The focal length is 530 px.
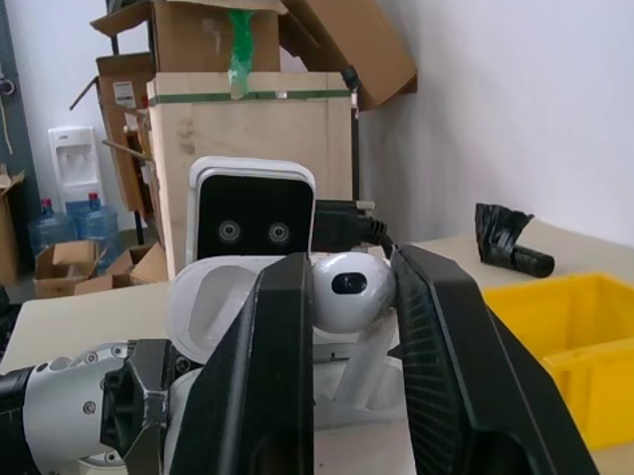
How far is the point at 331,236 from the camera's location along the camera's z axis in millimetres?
211

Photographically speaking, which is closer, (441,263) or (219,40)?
(441,263)

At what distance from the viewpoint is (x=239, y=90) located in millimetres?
1064

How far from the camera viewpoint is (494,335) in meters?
0.068

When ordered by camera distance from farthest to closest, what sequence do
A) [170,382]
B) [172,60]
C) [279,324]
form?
[172,60], [170,382], [279,324]

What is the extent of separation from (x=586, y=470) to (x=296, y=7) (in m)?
1.166

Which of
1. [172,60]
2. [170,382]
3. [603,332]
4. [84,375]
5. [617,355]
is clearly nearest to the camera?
[170,382]

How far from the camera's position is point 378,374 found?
0.368 feet

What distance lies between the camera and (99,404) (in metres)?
0.225

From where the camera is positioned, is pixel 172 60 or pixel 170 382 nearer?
pixel 170 382

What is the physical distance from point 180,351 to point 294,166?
8.0cm

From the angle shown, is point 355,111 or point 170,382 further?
point 355,111

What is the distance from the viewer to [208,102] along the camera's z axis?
1070 millimetres

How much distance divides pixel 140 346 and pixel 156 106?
96.4cm

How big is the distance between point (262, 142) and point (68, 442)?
945mm

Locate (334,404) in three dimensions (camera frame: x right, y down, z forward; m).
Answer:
(0.004, 0.037, 0.115)

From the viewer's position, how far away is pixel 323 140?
3.806ft

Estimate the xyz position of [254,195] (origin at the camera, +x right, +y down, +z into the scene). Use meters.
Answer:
(-0.023, -0.015, 0.193)

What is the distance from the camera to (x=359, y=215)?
240mm

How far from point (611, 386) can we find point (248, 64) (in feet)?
2.971

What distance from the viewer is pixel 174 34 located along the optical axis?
1018 millimetres

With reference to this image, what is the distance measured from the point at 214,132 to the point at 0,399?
0.909 meters

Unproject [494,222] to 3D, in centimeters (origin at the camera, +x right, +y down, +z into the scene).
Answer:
(25.4, -2.2, 75.3)
